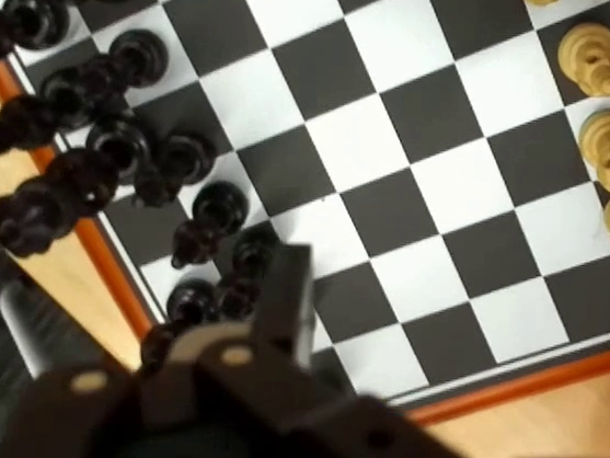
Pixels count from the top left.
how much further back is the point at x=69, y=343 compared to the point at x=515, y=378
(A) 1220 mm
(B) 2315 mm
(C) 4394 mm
(A) 1220 mm
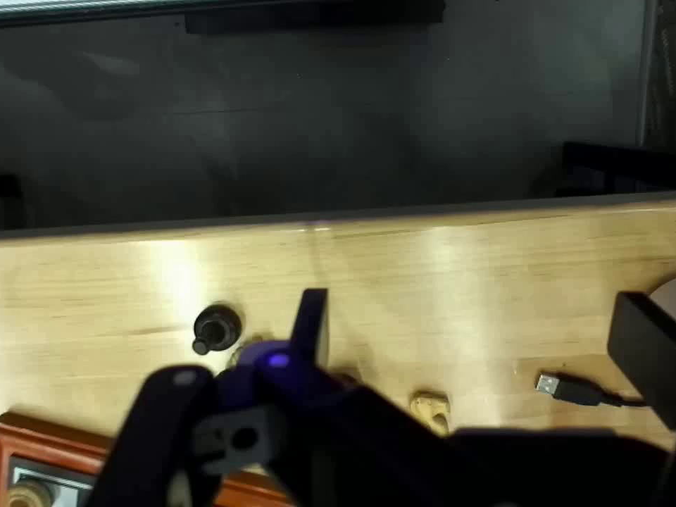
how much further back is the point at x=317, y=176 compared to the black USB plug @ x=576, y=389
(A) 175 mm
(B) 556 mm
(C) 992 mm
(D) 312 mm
(C) 992 mm
